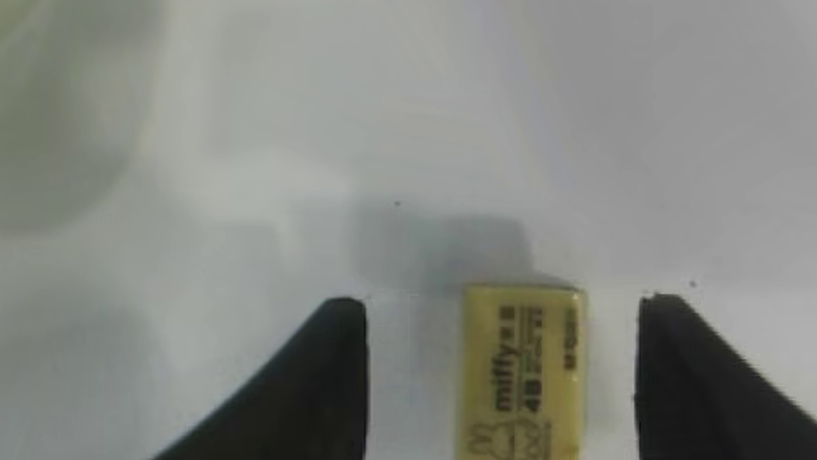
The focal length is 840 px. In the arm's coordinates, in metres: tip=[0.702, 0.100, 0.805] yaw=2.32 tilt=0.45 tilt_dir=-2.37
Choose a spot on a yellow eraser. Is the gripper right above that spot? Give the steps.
Yellow eraser: pixel (525, 402)
Going straight down, the gripper lands at: (503, 331)
Error right in the image ≈ 0.003 m
Error up in the image ≈ -0.012 m
Image right, in the arm's axes = (cos(yaw), sin(yaw)) = (cos(2.32), sin(2.32)) = (-0.681, 0.732)
Image up, in the arm's axes = (-sin(yaw), cos(yaw)) = (-0.732, -0.681)
Move = error right × image right + error up × image up = 0.003 × (-0.681, 0.732) + (-0.012) × (-0.732, -0.681) = (0.007, 0.010) m
New position = tip + move = (0.702, 0.100) + (0.007, 0.010) = (0.709, 0.110) m
Distance to move = √(0.007² + 0.010²) = 0.012 m
Lined up (within 0.02 m)? 0.012 < 0.02, so yes
